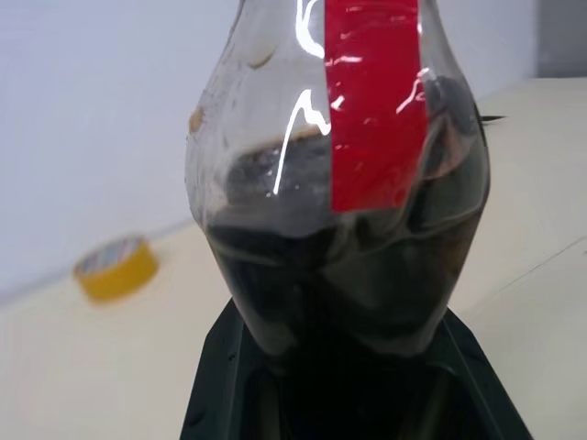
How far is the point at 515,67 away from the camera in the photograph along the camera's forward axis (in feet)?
2.652

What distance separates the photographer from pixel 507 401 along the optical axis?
0.060 meters

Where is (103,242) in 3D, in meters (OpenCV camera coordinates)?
(-0.287, 0.032, 0.546)

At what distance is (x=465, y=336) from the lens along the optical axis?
0.071 metres

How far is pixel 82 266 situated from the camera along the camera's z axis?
18.31 inches

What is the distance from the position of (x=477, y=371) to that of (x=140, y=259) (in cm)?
45.1

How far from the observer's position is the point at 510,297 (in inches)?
9.99

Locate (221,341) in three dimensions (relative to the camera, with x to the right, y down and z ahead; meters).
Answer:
(-0.014, 0.023, 0.068)

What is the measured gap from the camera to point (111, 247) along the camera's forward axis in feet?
1.608

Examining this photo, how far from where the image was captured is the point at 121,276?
1.425 ft

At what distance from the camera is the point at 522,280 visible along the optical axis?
0.265 meters

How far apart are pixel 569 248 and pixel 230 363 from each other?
1.042ft

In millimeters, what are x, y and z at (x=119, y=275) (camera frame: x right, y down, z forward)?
(-208, 65, 433)

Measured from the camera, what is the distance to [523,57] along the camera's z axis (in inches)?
31.92

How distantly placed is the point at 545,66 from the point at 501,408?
974 millimetres
